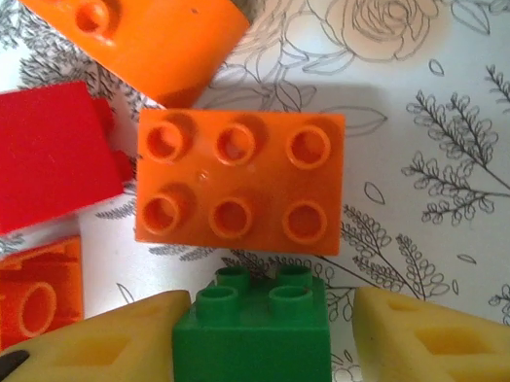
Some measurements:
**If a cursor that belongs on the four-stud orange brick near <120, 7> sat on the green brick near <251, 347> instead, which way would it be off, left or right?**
Right

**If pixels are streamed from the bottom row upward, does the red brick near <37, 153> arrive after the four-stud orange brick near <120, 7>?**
No

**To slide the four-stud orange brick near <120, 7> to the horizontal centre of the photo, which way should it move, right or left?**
Right

